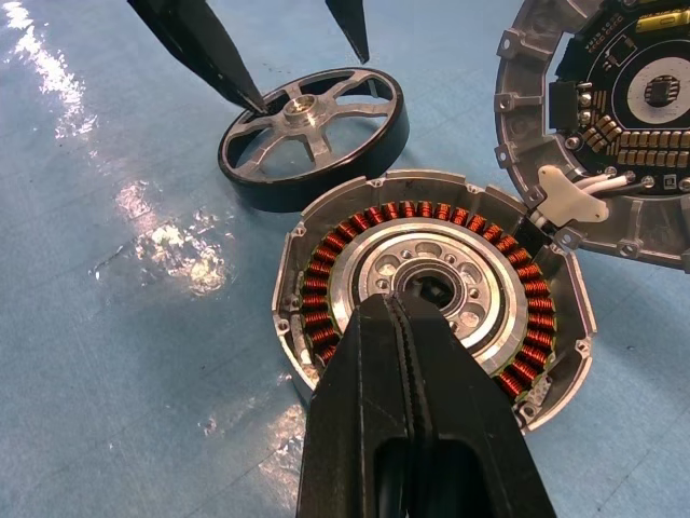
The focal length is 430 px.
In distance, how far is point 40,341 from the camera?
0.511 feet

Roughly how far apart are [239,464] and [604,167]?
0.14 m

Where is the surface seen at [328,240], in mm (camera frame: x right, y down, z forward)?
(-3, -6, 146)

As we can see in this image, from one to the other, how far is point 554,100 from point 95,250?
0.18 meters

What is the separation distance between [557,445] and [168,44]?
0.614 feet

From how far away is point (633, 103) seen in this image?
118mm

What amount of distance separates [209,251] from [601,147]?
14.6cm

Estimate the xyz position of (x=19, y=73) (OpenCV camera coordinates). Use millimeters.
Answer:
(-195, -113, 261)

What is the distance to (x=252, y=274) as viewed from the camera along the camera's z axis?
17.2 cm

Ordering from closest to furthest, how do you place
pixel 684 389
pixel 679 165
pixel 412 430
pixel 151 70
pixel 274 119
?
pixel 412 430 < pixel 679 165 < pixel 684 389 < pixel 274 119 < pixel 151 70

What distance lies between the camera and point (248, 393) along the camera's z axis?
0.473 ft

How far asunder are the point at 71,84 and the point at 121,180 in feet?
0.32

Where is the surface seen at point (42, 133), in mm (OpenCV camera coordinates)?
(-158, -67, 227)

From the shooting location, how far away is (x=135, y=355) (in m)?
0.15

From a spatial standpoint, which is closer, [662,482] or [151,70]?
[662,482]

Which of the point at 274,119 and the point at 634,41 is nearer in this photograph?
the point at 634,41

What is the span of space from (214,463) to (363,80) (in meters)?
0.17

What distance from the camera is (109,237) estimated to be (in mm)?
184

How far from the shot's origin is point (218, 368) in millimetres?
149

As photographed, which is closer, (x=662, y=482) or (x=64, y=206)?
(x=662, y=482)

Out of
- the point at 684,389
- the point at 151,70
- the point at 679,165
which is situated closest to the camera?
the point at 679,165

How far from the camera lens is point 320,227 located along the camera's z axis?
15.1cm

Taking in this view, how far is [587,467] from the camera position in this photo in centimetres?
13.0
